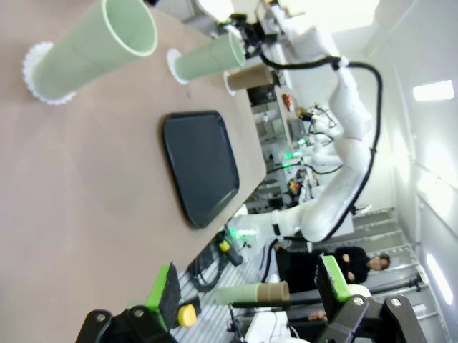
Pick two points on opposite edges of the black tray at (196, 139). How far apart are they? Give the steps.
True size ~ 26.2 cm
Edge pixels: (187, 113), (217, 214)
Size in pixels = sqrt((217 - 187)**2 + (214 - 113)**2) = 105 px
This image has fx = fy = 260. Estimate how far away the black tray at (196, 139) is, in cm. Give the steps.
Depth = focal length * true size / size in pixels = 260 * 26.2 / 105 = 64.9 cm
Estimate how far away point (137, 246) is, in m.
0.40
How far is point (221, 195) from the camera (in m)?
0.71
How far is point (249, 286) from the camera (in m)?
0.82
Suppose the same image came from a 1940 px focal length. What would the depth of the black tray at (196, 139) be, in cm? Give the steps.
Depth = focal length * true size / size in pixels = 1940 * 26.2 / 105 = 484.1 cm
